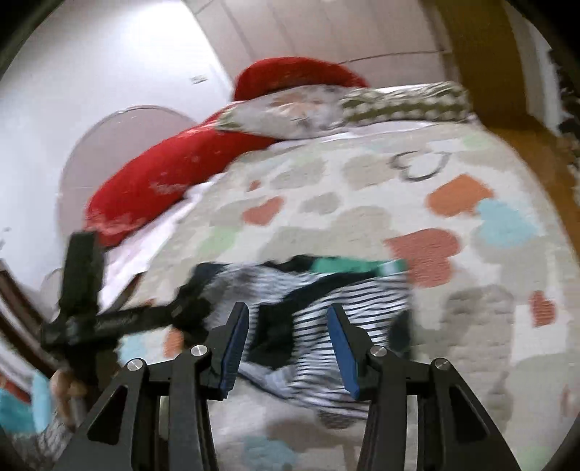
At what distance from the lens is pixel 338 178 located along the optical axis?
15.80 inches

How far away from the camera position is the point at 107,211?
0.664 m

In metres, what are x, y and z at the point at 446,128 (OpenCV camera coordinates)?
(0.391, -0.295, 0.377)

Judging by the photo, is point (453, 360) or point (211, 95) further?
point (211, 95)

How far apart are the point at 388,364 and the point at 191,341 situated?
24.0 cm

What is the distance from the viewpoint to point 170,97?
1.412 meters

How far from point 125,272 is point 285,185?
539 mm

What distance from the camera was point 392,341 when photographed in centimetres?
14.5

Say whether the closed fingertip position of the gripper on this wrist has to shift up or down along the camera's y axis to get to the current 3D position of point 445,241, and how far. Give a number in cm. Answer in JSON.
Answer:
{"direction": "up", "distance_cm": 4.6}

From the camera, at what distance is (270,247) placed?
0.338 meters

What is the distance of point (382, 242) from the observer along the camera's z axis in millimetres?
257

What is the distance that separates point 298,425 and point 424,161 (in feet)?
1.423

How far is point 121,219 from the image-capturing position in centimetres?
70.4

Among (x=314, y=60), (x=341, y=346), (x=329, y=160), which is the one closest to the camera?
(x=341, y=346)

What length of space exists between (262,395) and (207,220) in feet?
1.377

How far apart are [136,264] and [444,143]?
0.852m

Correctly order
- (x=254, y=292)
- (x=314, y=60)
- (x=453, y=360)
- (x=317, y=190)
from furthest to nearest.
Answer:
1. (x=314, y=60)
2. (x=317, y=190)
3. (x=254, y=292)
4. (x=453, y=360)

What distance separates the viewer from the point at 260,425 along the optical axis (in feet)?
0.529

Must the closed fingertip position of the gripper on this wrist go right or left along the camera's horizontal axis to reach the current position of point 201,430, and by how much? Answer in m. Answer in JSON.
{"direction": "left", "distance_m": 0.025}

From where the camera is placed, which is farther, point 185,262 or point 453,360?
point 185,262

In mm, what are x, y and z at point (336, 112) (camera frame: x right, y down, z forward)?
(177, -479, 656)

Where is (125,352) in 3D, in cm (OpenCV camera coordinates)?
(-28.9, 18.5, 29.2)

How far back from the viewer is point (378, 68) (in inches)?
51.65

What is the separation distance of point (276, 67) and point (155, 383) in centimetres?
89.5

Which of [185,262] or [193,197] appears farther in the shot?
[193,197]

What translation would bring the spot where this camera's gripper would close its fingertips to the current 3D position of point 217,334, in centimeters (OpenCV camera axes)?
(-3.2, 0.2, -3.6)

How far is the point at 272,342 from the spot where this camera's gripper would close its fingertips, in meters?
0.071
